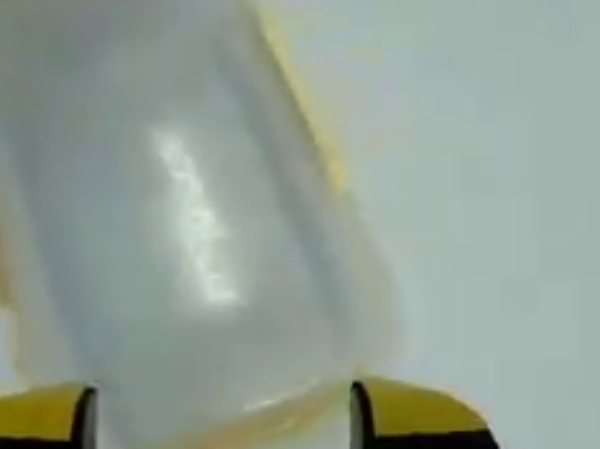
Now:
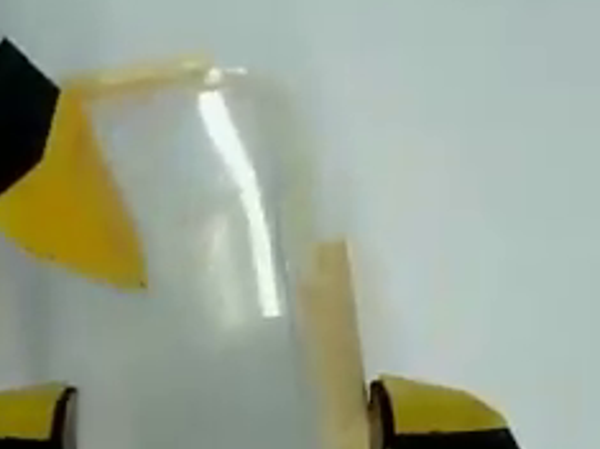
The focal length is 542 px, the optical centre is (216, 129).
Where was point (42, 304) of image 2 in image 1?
[38, 162]
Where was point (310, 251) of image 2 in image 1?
[262, 63]
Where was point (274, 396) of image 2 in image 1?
[264, 187]
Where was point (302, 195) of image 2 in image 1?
[245, 23]
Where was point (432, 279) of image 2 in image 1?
[371, 68]
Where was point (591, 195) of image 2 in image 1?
out of view
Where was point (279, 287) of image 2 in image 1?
[244, 95]
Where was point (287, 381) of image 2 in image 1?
[271, 171]
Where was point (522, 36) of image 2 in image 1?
out of view
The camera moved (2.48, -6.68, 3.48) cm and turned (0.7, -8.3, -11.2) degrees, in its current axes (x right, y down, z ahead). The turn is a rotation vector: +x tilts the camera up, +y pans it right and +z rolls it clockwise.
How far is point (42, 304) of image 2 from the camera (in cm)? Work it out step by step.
Same point in image 1: (38, 162)
Lens distortion: too large to triangulate
Estimated depth ≈ 20.6 cm
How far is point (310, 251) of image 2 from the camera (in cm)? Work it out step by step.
Same point in image 1: (262, 63)
Lens distortion: small
With the camera's turn undone = (262, 63) rotated by (-0.7, 8.3, 11.2) degrees = (354, 86)
Shift in y = 86 − 251 = -165 px
Pixels from centre = 86 − 129 = -43 px
Depth = (focal length × move down − pixels from centre × move ahead) ÷ shift = (542 × (-6.68) − (-43) × 3.48) ÷ (-165) = (-3620.56 − (-149.64)) ÷ (-165) = -3470.92 ÷ (-165) = 21.0 cm
